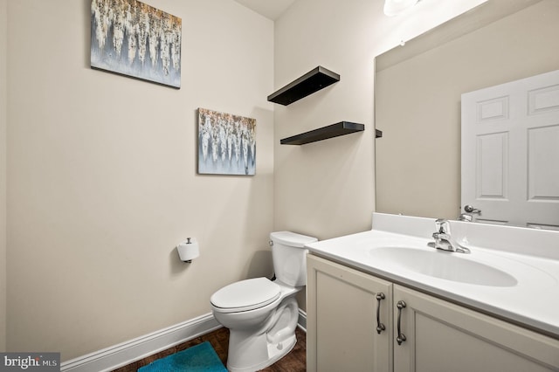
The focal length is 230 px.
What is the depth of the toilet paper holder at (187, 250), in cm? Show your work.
Endpoints: (188, 237), (188, 263)
Actual size ~ 18.0 cm
Size in pixels = 263 - 237 = 26 px
Depth = focal length * actual size / size in pixels = 230 * 18.0 / 26 = 159.2 cm
